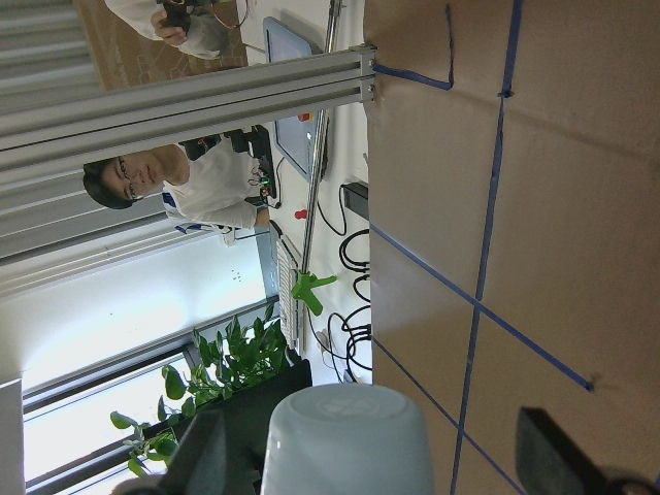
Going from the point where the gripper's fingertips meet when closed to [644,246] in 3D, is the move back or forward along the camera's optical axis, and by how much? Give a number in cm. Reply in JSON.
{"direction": "forward", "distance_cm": 21.8}

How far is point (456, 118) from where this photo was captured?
517mm

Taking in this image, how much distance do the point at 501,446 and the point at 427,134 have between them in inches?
16.55

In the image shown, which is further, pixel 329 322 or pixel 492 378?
pixel 329 322

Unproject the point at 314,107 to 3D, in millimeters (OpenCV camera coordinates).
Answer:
(-22, -171, 586)

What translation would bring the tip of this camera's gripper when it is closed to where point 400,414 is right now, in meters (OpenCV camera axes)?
(0.014, 0.005, 0.019)

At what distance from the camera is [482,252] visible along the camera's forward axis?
0.55m

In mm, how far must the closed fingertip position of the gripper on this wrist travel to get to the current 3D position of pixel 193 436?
59

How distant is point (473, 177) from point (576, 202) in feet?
0.41

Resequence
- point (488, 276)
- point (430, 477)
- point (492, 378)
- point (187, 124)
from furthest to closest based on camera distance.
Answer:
point (492, 378), point (488, 276), point (187, 124), point (430, 477)

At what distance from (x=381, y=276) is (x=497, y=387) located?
0.25m

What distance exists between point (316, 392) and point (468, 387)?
1.734ft

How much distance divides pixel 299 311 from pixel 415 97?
971 millimetres

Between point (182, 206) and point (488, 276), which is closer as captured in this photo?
point (488, 276)

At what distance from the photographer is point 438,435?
0.79m

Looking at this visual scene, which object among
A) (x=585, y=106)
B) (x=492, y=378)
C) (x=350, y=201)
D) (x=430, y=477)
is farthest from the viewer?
(x=350, y=201)

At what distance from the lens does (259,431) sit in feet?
3.57

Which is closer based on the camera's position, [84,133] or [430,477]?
[430,477]

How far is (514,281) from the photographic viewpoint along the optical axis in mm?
519

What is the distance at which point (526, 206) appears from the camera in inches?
18.50

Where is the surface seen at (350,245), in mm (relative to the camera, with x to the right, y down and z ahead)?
(36, -3, 965)

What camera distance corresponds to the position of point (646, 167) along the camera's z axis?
1.172 feet

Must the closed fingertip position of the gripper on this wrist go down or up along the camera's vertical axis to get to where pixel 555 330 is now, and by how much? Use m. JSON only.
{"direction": "down", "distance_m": 0.027}

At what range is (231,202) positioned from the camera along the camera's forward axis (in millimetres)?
1721

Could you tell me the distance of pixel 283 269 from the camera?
4.627 ft

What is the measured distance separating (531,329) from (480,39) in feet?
0.99

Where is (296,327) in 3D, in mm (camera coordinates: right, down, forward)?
(-111, 248, 1490)
